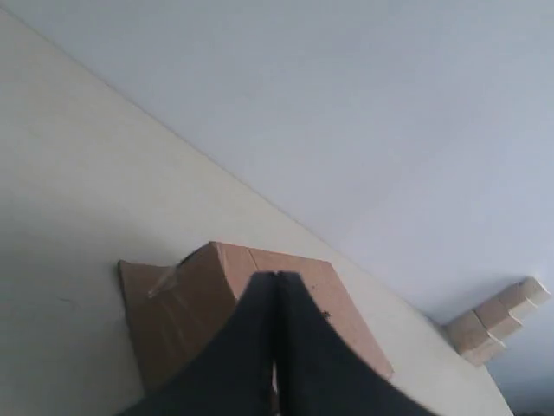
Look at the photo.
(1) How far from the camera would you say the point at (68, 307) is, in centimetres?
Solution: about 32.8 centimetres
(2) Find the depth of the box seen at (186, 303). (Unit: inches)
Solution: about 12.8 inches
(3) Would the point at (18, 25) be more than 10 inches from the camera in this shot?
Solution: yes
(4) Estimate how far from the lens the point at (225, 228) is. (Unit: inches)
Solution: about 23.2 inches
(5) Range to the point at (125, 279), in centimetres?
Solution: about 38.1 centimetres
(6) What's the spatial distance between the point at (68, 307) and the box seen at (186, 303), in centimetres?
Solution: about 9.0 centimetres
